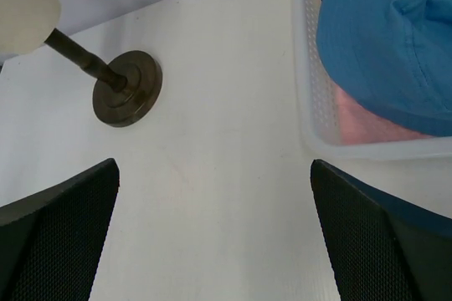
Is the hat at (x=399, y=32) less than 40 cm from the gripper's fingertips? yes
